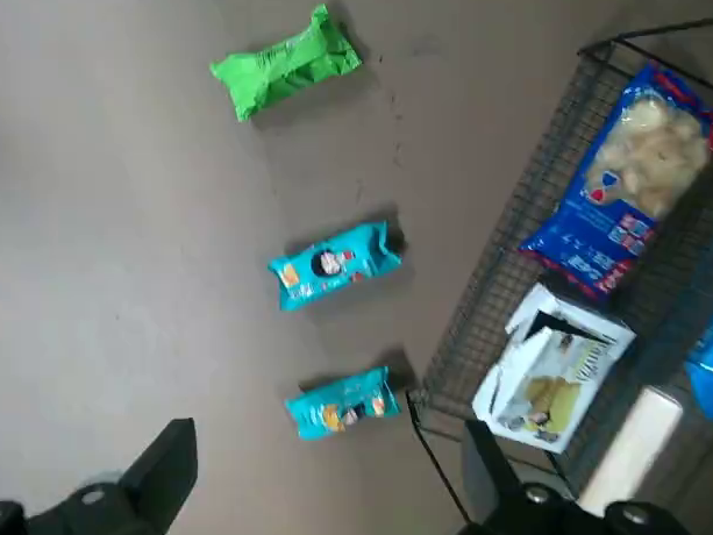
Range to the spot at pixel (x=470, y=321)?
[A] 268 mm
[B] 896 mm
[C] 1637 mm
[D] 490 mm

D

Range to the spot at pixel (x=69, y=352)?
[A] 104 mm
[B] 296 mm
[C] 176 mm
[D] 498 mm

D

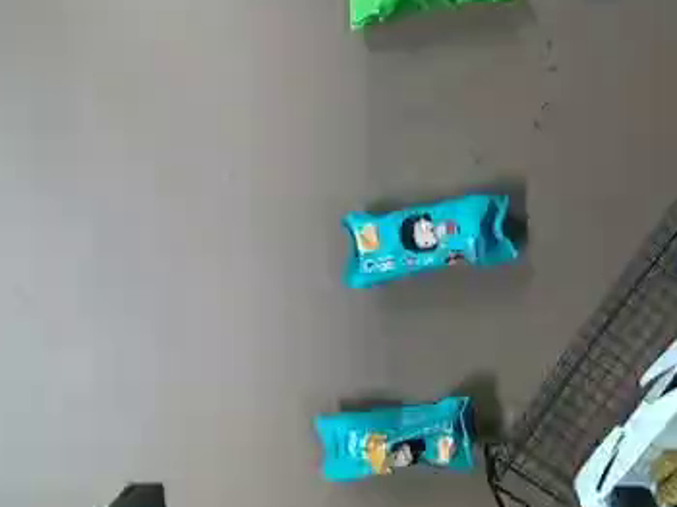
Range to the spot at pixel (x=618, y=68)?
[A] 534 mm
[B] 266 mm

A

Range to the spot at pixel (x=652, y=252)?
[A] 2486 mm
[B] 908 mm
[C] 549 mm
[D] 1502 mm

C

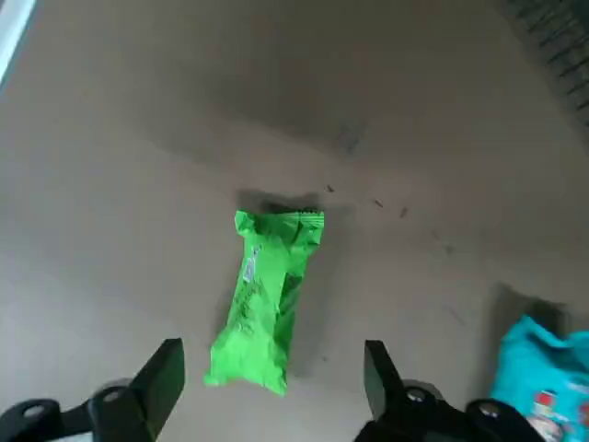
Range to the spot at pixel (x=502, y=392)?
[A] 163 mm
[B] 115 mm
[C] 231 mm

C

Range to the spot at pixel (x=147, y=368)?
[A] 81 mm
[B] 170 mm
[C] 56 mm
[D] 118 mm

D

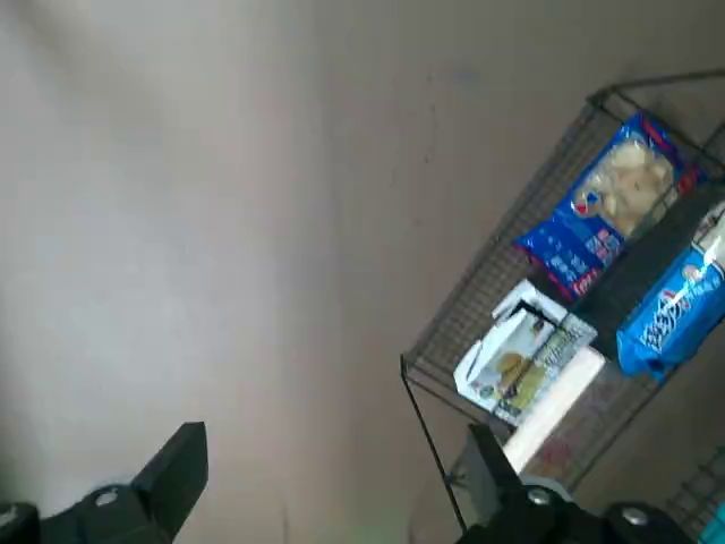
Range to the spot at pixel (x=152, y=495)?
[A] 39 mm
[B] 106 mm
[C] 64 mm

B

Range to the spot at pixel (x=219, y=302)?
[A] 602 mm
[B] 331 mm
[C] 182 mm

A

